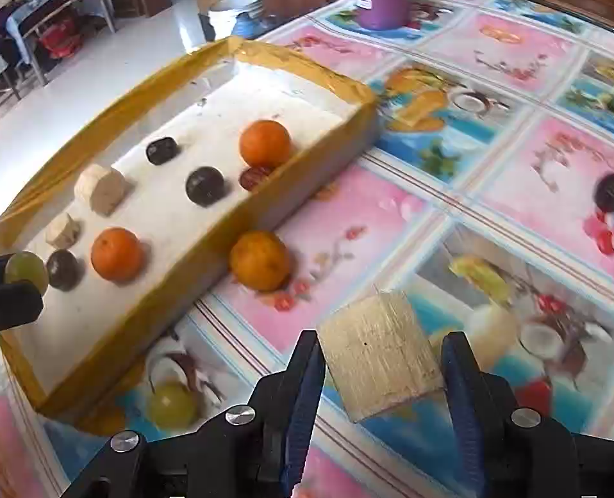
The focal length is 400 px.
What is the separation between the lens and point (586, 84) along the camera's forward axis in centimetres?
28.8

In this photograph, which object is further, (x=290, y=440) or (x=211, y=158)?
(x=211, y=158)

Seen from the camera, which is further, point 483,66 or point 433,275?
point 483,66

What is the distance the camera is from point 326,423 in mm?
174

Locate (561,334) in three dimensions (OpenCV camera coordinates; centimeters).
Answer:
(13.0, 4.6, 17.0)

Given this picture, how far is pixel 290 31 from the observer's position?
407mm

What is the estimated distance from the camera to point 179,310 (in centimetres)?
21.5

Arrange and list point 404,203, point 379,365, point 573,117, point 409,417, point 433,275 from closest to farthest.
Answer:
point 379,365 < point 409,417 < point 433,275 < point 404,203 < point 573,117

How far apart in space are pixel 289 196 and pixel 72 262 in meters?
0.167

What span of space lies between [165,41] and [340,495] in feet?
10.058

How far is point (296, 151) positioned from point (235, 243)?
0.096 m

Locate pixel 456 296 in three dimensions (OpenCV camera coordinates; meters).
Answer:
(0.078, 0.025, 0.197)

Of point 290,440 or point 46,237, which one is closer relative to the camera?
point 290,440

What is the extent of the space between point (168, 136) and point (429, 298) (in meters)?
0.261

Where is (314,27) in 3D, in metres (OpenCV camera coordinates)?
(-0.001, -0.259, 0.411)

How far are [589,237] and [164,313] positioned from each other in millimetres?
255

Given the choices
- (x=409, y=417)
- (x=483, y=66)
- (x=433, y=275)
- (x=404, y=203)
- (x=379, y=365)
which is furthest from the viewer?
(x=483, y=66)

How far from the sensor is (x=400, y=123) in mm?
285

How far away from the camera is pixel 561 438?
0.199ft

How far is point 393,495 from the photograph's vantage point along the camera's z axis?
0.148 m

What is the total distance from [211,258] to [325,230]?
0.232ft

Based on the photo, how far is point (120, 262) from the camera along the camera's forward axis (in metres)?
0.228

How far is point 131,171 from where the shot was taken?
310mm
